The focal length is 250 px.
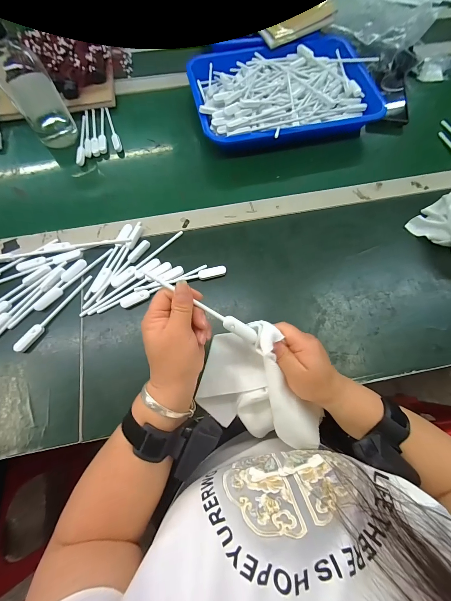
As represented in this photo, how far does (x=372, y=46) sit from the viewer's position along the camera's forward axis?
567mm

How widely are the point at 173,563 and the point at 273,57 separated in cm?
84.8

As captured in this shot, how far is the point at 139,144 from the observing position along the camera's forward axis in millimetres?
515

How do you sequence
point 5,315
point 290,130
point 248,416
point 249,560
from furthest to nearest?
point 290,130 > point 5,315 > point 248,416 > point 249,560

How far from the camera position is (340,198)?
1.487ft

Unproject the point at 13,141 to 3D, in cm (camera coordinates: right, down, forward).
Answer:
(-44.5, -33.4, 52.3)

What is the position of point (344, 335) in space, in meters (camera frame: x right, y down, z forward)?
(0.177, 0.052, 0.368)

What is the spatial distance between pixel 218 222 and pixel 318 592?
42.7 cm

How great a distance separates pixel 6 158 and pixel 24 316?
1.212 feet

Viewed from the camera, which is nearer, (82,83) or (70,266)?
(70,266)

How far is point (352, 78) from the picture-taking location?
0.534 m

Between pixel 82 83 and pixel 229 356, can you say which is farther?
pixel 82 83

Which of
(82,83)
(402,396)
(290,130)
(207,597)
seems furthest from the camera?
(402,396)

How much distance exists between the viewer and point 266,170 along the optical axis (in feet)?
1.848

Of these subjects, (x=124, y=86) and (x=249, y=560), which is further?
(x=124, y=86)

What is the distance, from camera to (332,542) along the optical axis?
0.184 metres

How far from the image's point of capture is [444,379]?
1128mm

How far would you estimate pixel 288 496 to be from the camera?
0.232 metres

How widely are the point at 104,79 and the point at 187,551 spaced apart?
796mm

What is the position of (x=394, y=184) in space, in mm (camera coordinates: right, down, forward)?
(317, -218, 466)

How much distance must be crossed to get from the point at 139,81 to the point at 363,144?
0.523 metres

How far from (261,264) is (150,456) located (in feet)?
0.973

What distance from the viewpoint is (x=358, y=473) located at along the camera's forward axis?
0.242 metres
